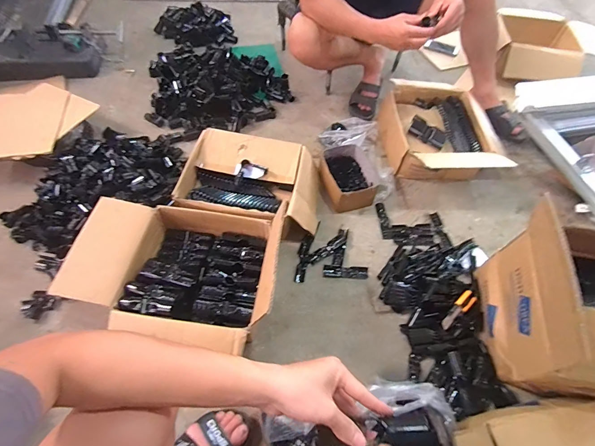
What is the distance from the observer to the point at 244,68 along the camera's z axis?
128.5cm

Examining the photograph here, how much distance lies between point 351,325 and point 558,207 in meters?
0.841

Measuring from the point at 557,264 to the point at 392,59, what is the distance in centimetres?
118.0

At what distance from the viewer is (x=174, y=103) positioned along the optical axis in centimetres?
119.7

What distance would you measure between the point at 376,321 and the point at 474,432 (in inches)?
12.25

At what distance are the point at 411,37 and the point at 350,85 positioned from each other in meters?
0.473

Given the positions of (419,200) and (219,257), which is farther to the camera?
(419,200)

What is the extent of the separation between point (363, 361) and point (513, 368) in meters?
0.317

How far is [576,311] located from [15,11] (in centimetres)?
230.7

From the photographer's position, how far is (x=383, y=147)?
120.3 centimetres

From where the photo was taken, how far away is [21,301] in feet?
2.738

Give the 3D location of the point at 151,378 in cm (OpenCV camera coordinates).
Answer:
(-15.3, 16.2, 34.2)

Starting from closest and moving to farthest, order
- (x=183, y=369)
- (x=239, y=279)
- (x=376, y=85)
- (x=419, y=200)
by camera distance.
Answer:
(x=183, y=369) < (x=239, y=279) < (x=419, y=200) < (x=376, y=85)

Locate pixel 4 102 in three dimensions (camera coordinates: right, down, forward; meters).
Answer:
(-0.941, -0.386, 1.049)

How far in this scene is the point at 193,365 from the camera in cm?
35.8

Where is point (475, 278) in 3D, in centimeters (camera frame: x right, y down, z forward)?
(50.3, 15.6, 92.5)

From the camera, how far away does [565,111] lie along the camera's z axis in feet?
3.666

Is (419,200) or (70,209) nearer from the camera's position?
(70,209)

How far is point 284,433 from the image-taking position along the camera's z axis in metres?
0.604

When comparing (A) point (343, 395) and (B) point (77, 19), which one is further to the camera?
(B) point (77, 19)

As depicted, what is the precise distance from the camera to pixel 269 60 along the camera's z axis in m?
1.384

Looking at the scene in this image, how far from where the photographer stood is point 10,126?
3.311 feet

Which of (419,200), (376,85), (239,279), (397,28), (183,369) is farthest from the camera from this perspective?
(376,85)
